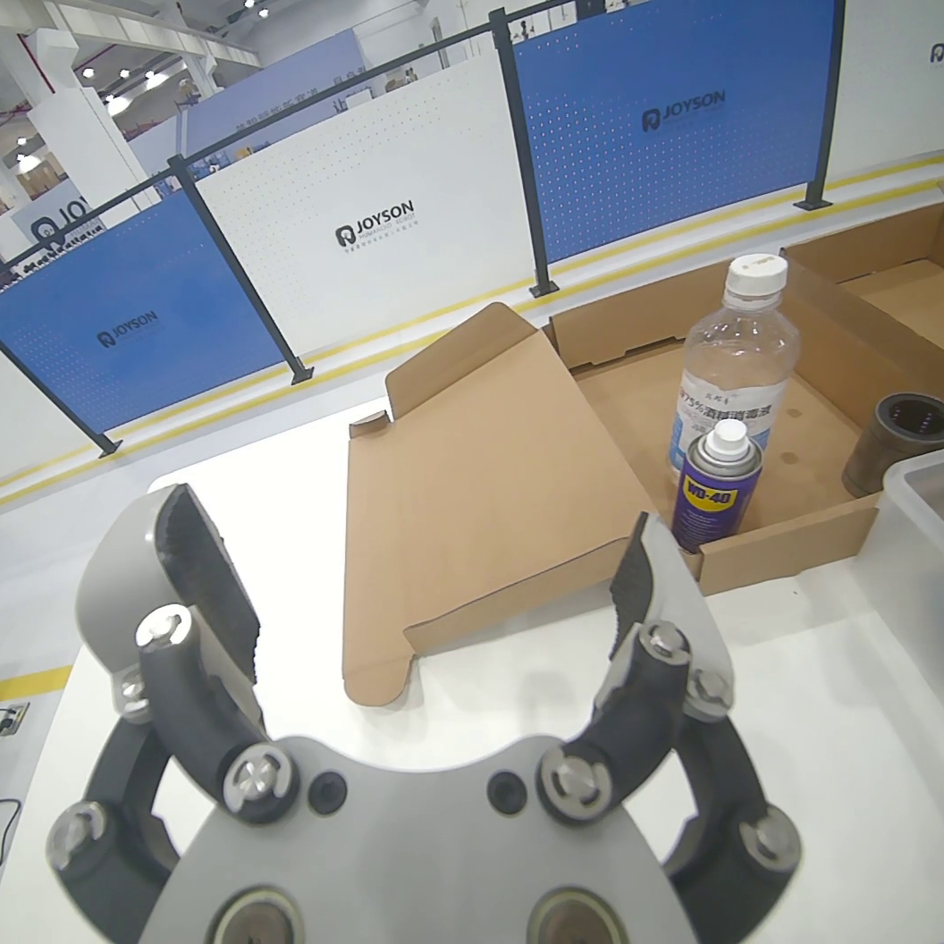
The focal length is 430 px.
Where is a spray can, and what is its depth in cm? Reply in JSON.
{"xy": [721, 470], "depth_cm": 25.6}
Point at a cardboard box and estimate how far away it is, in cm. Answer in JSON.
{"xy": [494, 500], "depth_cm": 37.3}
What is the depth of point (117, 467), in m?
2.57
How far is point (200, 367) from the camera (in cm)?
253.3
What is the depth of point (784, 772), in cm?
22.6
